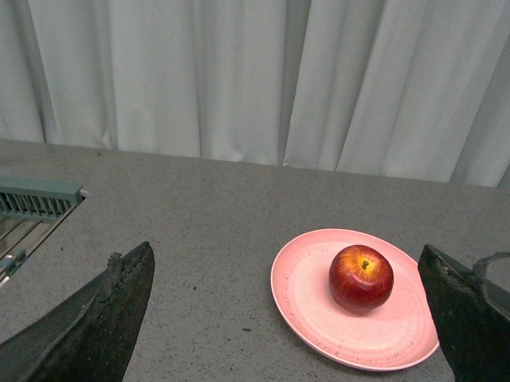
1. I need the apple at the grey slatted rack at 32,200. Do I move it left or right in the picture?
left
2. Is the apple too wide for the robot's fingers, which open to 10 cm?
no
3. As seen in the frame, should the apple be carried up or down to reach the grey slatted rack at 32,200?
up
